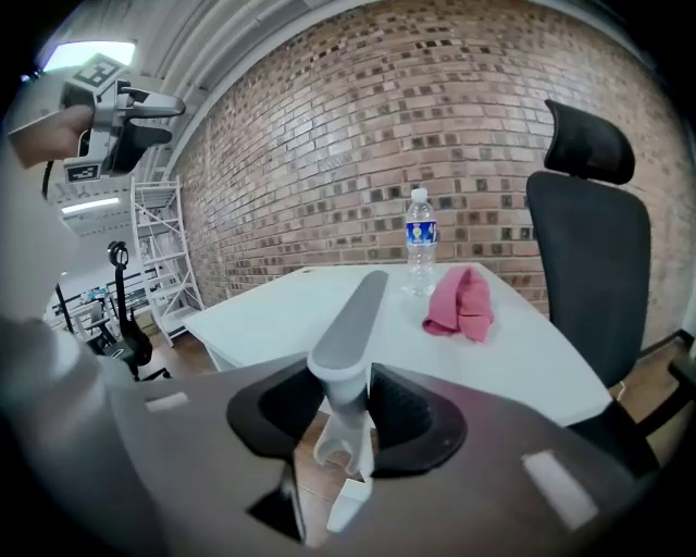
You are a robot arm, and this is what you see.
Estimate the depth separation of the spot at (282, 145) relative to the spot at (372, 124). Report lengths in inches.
6.7 inches
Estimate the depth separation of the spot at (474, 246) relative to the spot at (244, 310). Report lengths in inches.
5.4 inches
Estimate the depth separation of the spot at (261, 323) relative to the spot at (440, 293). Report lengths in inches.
3.2 inches
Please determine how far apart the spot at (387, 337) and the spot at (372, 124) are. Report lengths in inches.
29.4 inches
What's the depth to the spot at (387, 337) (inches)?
9.0 inches
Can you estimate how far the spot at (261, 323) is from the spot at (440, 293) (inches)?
13.1 inches
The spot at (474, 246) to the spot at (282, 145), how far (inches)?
39.4 inches
